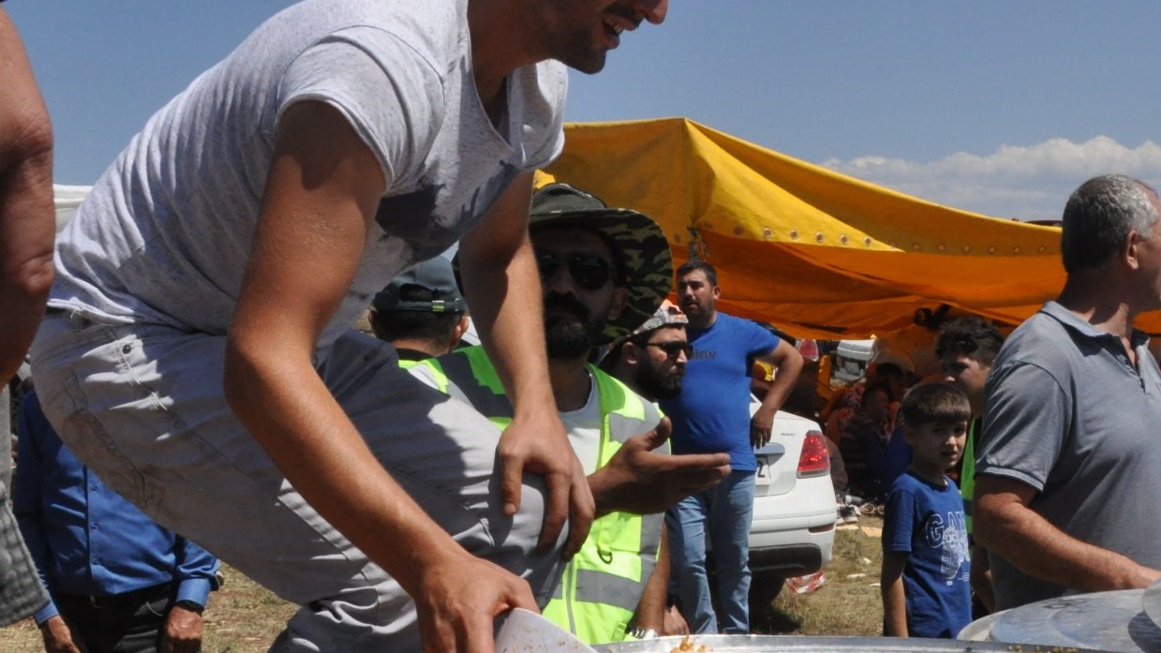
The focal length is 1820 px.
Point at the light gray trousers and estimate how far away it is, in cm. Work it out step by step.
Location: (260, 512)
Edge pixels: (29, 359), (547, 589)
Apparent span = sqrt((547 - 29)^2 + (589 - 359)^2) = 567 px
Real span ≈ 59.6 cm
Distance from the camera = focal length * real span / apparent span = 1820 * 59.6 / 567 = 191.3 cm
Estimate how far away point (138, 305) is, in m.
1.870
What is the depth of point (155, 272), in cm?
186.1
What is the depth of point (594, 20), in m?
1.883
